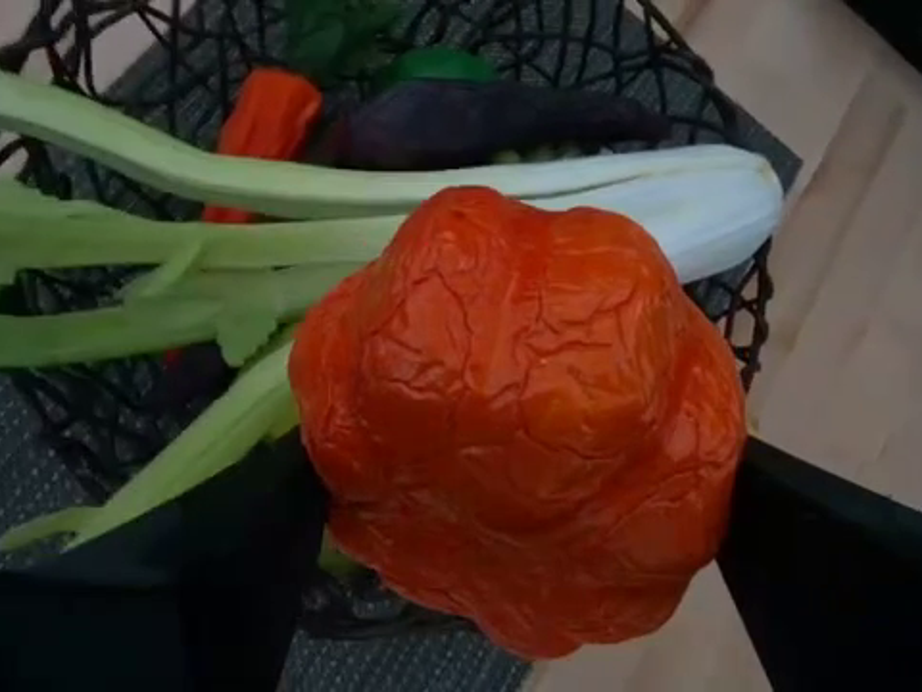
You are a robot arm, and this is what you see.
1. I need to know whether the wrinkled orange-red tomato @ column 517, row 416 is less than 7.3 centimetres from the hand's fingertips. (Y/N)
Y
